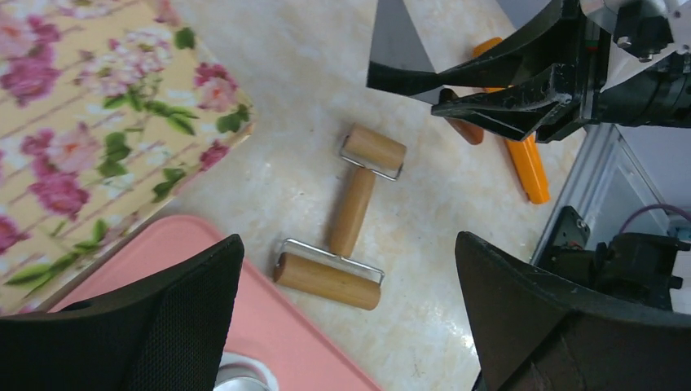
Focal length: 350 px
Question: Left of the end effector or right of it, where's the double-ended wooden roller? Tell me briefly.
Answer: Looks like left.

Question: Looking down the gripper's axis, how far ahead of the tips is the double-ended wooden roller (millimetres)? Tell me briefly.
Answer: Looks like 68 mm.

